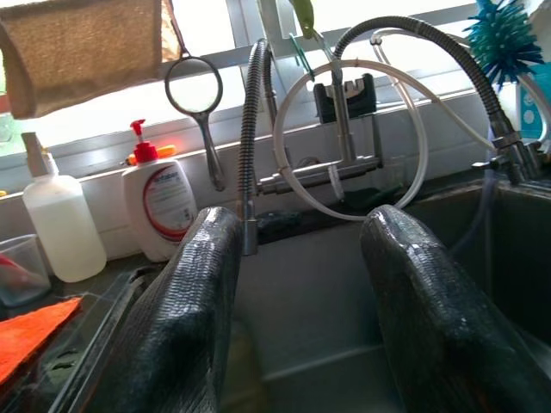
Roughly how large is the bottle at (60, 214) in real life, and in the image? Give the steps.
True span ≈ 19.5 cm
Edge pixels: (26, 133), (87, 277)
Span in the image = √((87 − 26)² + (277 − 133)²) = 156 px
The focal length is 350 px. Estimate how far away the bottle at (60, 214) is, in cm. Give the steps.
Depth = focal length × true span / span in the image = 350 × 19.5 / 156 = 43.8 cm
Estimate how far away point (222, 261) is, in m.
0.07
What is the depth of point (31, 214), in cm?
44.0
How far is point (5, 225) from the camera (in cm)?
46.4
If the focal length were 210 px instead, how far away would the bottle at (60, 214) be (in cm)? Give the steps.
Depth = focal length × true span / span in the image = 210 × 19.5 / 156 = 26.2 cm
